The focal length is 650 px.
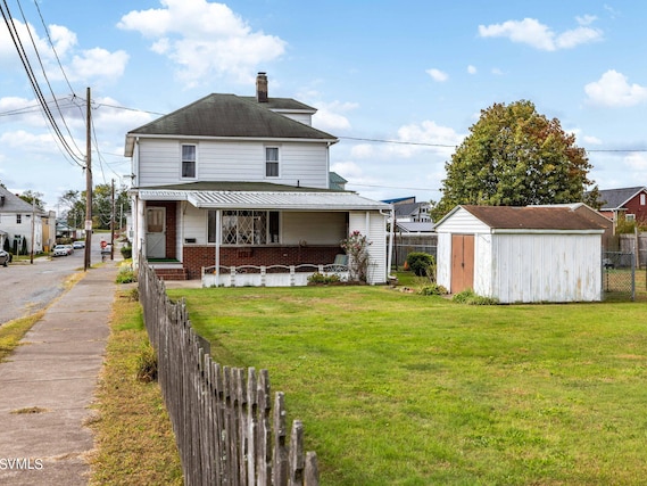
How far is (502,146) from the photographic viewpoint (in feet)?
143

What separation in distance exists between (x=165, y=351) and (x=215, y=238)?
1823cm

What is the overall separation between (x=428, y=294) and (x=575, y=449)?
14214 mm

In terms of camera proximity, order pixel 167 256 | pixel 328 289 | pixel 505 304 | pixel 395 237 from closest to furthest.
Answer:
pixel 505 304, pixel 328 289, pixel 167 256, pixel 395 237

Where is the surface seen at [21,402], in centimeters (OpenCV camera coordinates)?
(-348, 183, 745)

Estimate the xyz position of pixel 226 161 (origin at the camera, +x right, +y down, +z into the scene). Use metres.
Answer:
(-4.11, -3.48, 27.75)

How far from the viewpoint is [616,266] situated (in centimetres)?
3449

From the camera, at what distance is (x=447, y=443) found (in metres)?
6.02

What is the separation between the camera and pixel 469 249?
19.3m

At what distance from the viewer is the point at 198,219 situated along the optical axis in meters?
24.7

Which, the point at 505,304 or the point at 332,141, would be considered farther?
the point at 332,141

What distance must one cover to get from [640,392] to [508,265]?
1024 centimetres

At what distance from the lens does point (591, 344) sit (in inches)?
452

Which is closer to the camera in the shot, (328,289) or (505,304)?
(505,304)

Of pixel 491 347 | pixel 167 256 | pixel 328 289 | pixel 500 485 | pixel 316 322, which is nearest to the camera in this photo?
pixel 500 485

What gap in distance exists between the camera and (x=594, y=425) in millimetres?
6657

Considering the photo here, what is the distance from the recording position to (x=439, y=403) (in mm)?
7304

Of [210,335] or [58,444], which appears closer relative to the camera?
[58,444]

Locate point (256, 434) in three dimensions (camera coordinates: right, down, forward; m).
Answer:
(-0.31, 0.89, 3.03)

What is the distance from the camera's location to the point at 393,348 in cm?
1065

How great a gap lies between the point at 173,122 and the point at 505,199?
23.2m

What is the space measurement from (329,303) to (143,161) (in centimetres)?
1264

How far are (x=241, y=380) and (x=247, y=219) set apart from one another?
21641 mm
